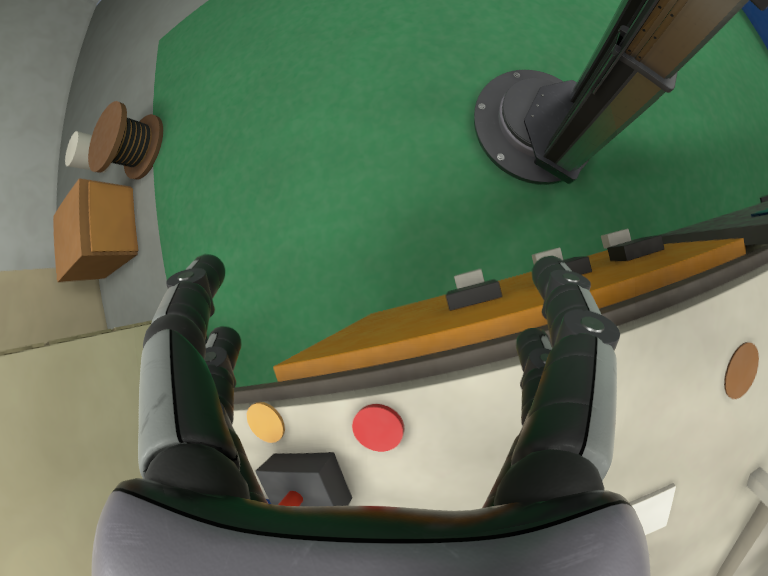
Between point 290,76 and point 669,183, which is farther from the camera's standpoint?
point 290,76

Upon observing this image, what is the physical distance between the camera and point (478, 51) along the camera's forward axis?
1.031 m

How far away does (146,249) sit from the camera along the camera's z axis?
1557 mm

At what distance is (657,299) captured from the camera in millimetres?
285

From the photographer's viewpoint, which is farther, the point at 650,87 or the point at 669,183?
the point at 669,183

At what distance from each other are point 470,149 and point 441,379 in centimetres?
100.2

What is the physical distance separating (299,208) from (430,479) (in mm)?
1162

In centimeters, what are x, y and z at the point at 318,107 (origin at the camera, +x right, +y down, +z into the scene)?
(-28.4, -78.3, 121.6)

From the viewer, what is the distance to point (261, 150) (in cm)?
129.8

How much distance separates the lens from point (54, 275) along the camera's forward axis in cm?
137.2

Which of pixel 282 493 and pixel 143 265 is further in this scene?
pixel 143 265

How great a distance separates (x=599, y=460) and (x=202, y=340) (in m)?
0.096

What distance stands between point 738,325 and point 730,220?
59.6 cm

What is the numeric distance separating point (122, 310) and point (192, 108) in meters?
1.401

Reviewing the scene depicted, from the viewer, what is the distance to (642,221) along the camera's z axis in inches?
36.84

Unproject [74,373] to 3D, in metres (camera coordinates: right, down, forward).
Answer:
(-1.101, 0.304, 0.727)

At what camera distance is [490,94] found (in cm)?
100.7

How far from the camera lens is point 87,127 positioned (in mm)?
1791

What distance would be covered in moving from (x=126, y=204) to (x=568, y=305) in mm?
2276

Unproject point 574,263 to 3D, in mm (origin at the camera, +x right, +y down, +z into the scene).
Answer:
(342, -44, 504)

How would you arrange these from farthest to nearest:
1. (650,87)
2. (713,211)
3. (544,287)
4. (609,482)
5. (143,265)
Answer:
1. (143,265)
2. (713,211)
3. (650,87)
4. (609,482)
5. (544,287)

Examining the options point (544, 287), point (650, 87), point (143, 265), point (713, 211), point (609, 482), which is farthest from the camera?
point (143, 265)

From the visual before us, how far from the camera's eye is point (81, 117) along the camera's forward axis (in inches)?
72.54
